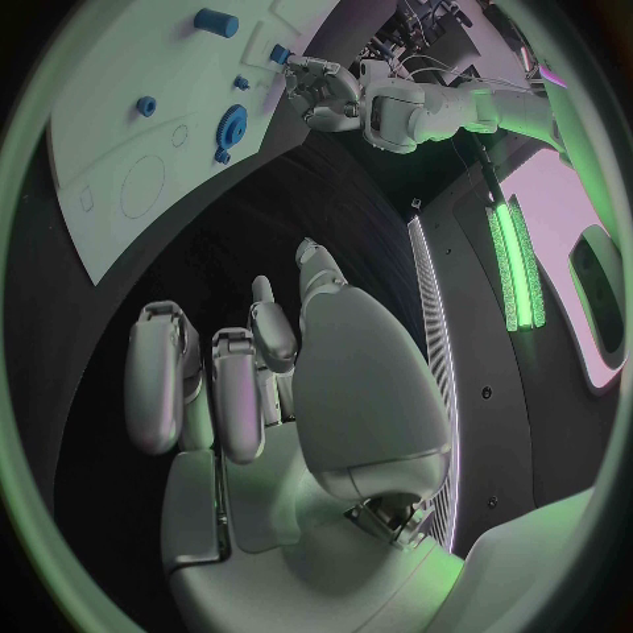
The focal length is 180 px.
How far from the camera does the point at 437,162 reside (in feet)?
6.59

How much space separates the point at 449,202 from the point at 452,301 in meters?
1.45

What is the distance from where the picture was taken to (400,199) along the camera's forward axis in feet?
8.38

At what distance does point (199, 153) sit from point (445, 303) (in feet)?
7.54

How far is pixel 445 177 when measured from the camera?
2.12m

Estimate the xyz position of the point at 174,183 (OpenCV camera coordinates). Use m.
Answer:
(-0.187, -0.144, 0.176)

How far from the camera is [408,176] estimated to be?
227.4cm

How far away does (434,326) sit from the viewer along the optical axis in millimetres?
1753

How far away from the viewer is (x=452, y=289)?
167.5 centimetres

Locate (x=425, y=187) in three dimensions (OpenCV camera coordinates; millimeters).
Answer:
(1901, -1706, 2326)

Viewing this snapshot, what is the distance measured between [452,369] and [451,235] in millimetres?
1483

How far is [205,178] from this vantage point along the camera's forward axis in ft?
0.77

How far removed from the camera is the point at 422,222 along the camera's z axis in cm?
247.5

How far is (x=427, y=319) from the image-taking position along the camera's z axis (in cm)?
186.3

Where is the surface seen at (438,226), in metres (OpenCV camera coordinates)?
(1.902, -1.071, 2.140)
